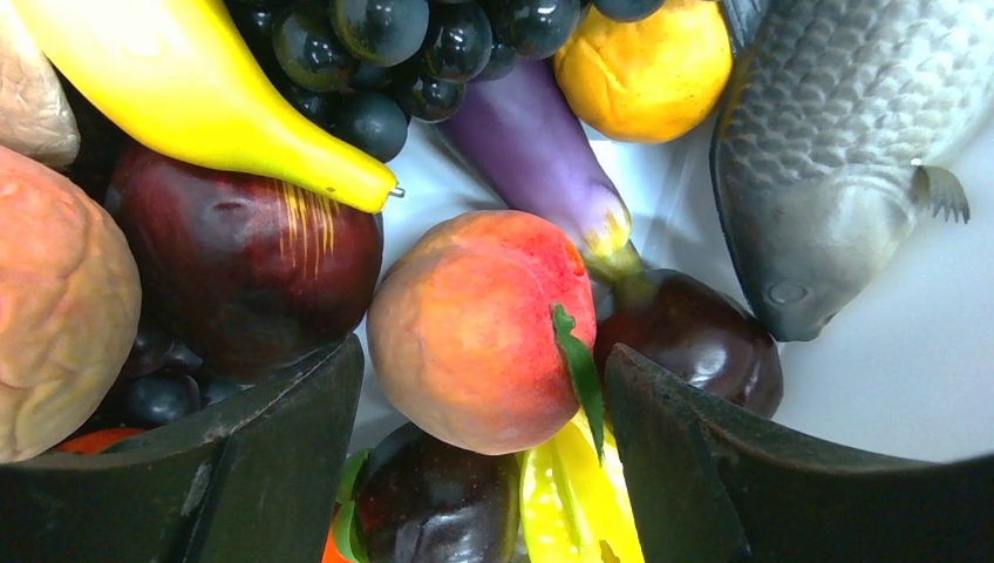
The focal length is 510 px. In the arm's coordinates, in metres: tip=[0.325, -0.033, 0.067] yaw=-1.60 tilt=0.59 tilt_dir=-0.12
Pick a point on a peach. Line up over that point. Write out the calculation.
Peach: at (464, 351)
Spot straight below the gripper: (481, 350)
Gap right in the image ~ -0.004 m
Gap up in the image ~ 0.008 m
Image right, in the arm's axes = (cos(yaw), sin(yaw)) = (cos(-1.60), sin(-1.60)) = (-0.029, -1.000)
Image up, in the arm's axes = (-sin(yaw), cos(yaw)) = (1.000, -0.029)
Move = gap right * image right + gap up * image up = -0.004 * (-0.029, -1.000) + 0.008 * (1.000, -0.029) = (0.008, 0.004) m
Goal = tip + move = (0.325, -0.033) + (0.008, 0.004) = (0.333, -0.029) m
Distance to move = sqrt(0.008**2 + 0.004**2) = 0.009 m
Lined up to begin with (within 0.02 m)? 0.009 < 0.02, so yes
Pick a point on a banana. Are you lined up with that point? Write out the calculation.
Banana: at (154, 55)
Spot straight below the gripper: (481, 350)
Gap right in the image ~ -0.061 m
Gap up in the image ~ 0.074 m
Image right, in the arm's axes = (cos(yaw), sin(yaw)) = (cos(-1.60), sin(-1.60)) = (-0.029, -1.000)
Image up, in the arm's axes = (-sin(yaw), cos(yaw)) = (1.000, -0.029)
Move = gap right * image right + gap up * image up = -0.061 * (-0.029, -1.000) + 0.074 * (1.000, -0.029) = (0.076, 0.059) m
Goal = tip + move = (0.325, -0.033) + (0.076, 0.059) = (0.401, 0.026) m
Distance to move = sqrt(0.076**2 + 0.059**2) = 0.096 m
Lined up (within 0.02 m)? 0.096 >= 0.02, so no
